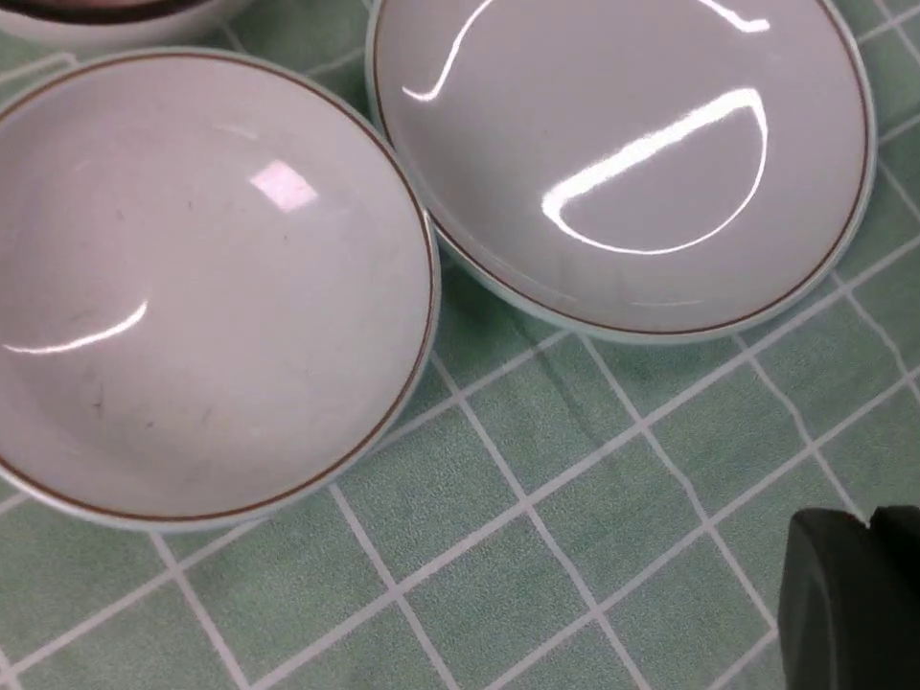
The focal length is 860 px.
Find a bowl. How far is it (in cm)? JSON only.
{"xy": [172, 284], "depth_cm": 26.2}
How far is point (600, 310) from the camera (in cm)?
27.8
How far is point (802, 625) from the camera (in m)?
0.11
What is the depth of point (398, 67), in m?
0.28
